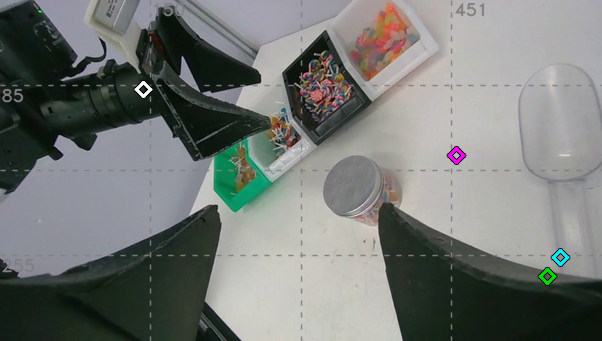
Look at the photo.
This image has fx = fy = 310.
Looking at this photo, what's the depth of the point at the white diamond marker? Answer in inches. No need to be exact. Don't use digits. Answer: Eleven inches.
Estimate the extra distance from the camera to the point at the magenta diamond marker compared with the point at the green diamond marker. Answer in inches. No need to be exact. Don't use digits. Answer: Twelve inches.
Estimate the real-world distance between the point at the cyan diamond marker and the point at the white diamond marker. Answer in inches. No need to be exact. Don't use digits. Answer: Sixteen inches.
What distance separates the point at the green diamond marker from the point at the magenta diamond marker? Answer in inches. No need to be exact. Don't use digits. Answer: Fourteen inches.
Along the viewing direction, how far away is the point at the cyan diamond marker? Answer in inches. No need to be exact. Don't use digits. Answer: Eleven inches.
